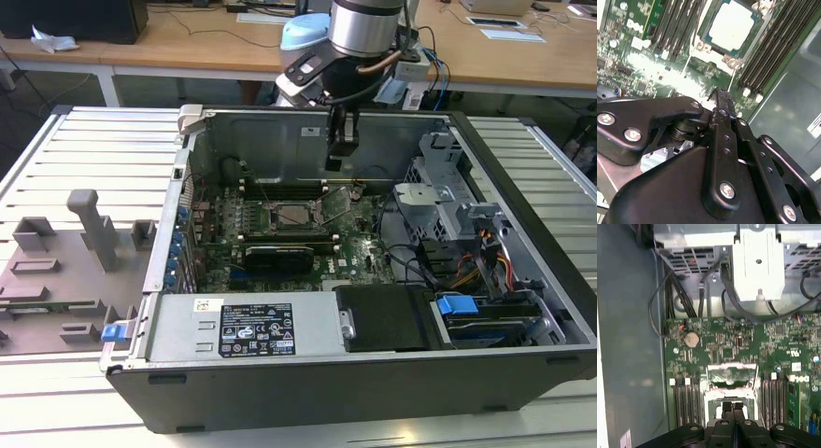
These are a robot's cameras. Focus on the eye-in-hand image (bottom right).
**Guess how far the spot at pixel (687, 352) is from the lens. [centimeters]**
26.2cm.

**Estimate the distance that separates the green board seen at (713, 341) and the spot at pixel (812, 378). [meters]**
0.150m.

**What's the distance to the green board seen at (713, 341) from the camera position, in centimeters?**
25.9cm.

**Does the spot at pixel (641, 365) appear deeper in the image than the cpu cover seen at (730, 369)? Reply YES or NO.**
NO.

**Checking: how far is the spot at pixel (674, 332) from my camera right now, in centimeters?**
25.0cm.

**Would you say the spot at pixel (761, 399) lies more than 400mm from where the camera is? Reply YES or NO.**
NO.

